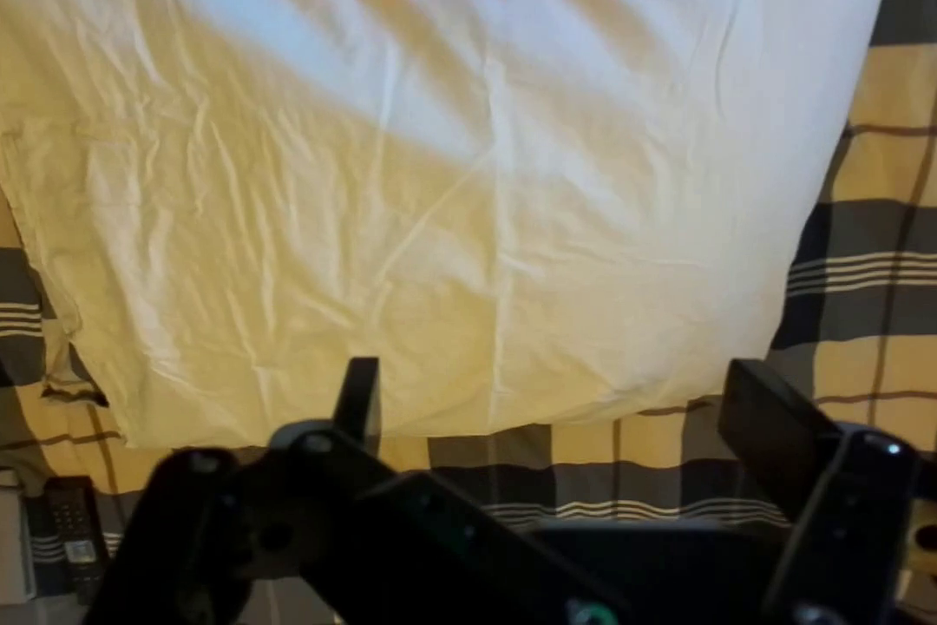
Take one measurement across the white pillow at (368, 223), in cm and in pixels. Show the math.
Actual size ≈ 54.8 cm
Endpoints: (17, 223), (804, 223)
Size in the image = 804 - 17 = 787 px
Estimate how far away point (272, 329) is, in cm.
43.6
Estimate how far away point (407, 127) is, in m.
0.38
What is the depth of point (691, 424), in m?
0.75
